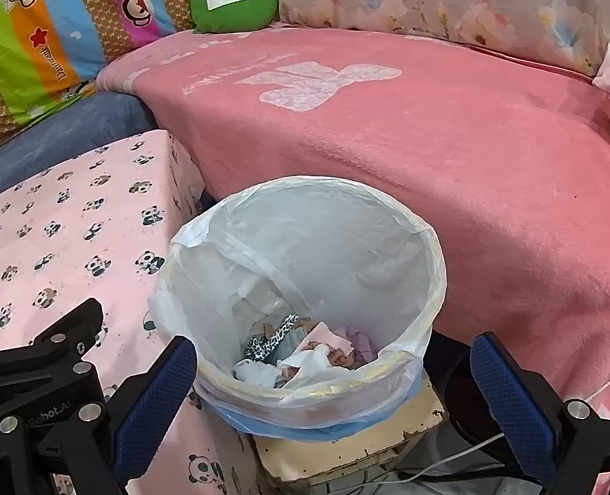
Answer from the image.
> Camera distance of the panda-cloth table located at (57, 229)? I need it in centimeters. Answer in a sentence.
The camera sees the panda-cloth table located at (57, 229) at a depth of 37.3 cm.
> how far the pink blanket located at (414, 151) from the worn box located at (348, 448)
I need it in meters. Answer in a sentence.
The 3D distance between the pink blanket located at (414, 151) and the worn box located at (348, 448) comes to 0.376 m.
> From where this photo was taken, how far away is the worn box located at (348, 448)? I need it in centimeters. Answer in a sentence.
Along the camera's viewing axis, the worn box located at (348, 448) is 38.6 cm out.
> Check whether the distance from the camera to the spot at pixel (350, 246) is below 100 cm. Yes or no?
yes
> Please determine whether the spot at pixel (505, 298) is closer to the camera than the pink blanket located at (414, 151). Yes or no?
yes
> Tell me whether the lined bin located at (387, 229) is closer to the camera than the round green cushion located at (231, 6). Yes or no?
yes
